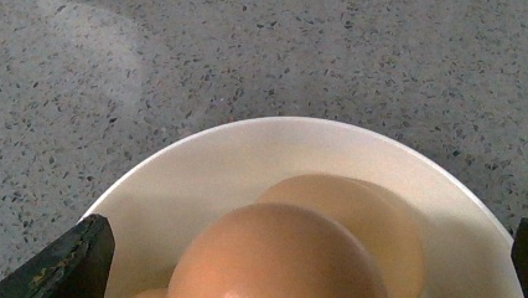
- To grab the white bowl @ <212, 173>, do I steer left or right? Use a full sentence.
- To bring the tool in line with the white bowl @ <212, 173>, nudge it left.
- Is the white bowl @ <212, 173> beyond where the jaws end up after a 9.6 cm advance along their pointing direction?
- No.
